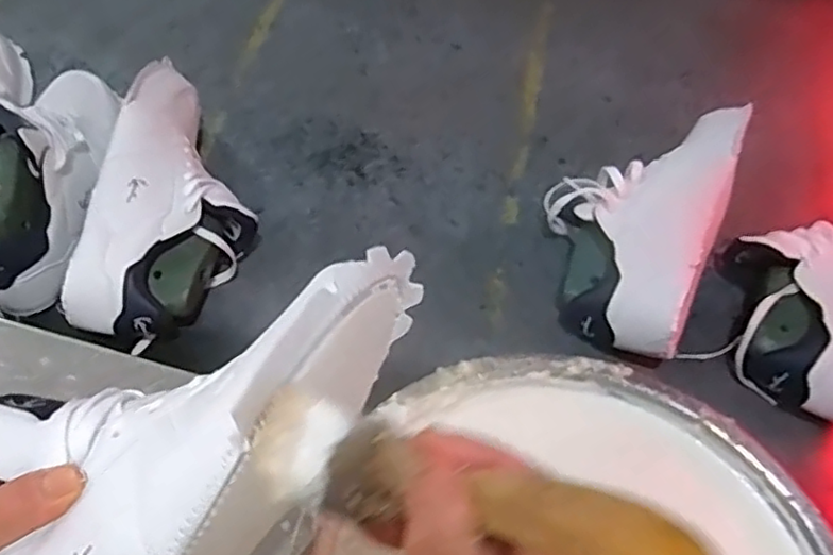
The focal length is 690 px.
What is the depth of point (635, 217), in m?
0.584
